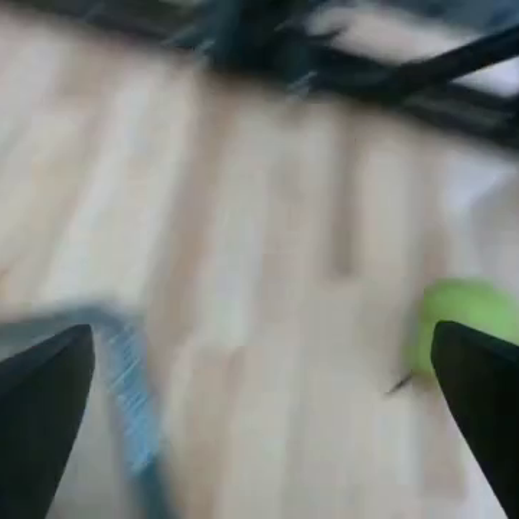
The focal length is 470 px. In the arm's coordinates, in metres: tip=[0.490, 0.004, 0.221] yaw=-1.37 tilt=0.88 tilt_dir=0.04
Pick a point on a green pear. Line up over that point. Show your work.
Green pear: at (464, 302)
Spot straight below the gripper: (169, 460)
Error right in the picture ≈ 0.200 m
Error up in the picture ≈ 0.103 m
Picture right, in the arm's axes = (cos(yaw), sin(yaw)) = (cos(-1.37), sin(-1.37)) = (0.199, -0.980)
Picture up, in the arm's axes = (-sin(yaw), cos(yaw)) = (0.980, 0.199)
Move = error right × picture right + error up × picture up = 0.200 × (0.199, -0.980) + 0.103 × (0.980, 0.199) = (0.141, -0.176) m
New position = tip + move = (0.490, 0.004) + (0.141, -0.176) = (0.631, -0.172) m
Length of the move = √(0.141² + (-0.176)²) = 0.226 m
Lined up to begin with (within 0.02 m)? 0.226 ≥ 0.02, so no
